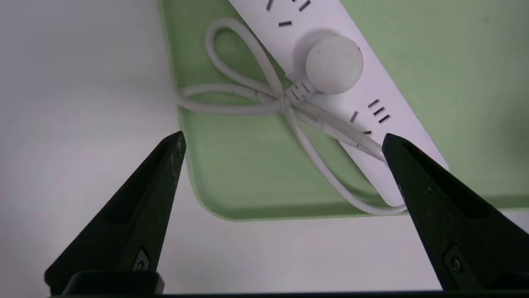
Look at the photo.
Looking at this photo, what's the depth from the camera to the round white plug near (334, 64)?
14.4 cm

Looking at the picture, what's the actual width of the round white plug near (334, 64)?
3.1 cm

